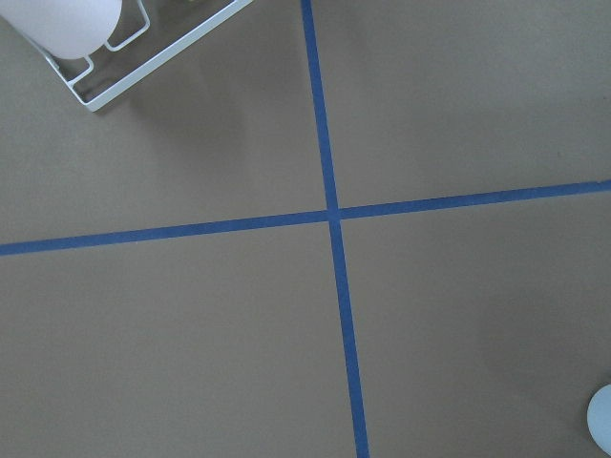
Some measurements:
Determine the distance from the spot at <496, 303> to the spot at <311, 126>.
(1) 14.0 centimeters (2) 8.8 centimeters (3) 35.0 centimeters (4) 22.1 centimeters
4

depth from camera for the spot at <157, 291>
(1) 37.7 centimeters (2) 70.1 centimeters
1

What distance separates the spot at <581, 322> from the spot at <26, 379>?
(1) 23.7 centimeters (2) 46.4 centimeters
2

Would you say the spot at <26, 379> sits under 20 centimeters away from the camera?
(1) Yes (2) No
2

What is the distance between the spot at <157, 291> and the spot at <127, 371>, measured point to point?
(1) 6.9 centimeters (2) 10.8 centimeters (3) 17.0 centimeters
1

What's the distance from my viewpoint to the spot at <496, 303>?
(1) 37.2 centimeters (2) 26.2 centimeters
1

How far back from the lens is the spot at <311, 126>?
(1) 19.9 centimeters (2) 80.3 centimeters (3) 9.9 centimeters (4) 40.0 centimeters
4

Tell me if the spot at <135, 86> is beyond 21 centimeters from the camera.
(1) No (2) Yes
2

